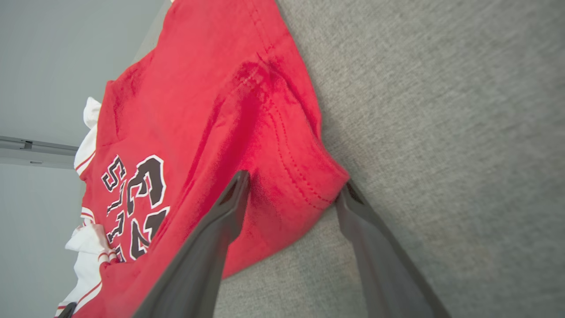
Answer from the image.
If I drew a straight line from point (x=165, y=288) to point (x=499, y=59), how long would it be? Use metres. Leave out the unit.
0.119
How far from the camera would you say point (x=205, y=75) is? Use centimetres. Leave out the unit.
15.4
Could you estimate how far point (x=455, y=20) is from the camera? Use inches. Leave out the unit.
2.9
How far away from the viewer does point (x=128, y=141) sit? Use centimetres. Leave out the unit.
23.2
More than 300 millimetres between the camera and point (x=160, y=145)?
no
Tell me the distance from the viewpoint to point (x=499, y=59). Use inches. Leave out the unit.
2.6
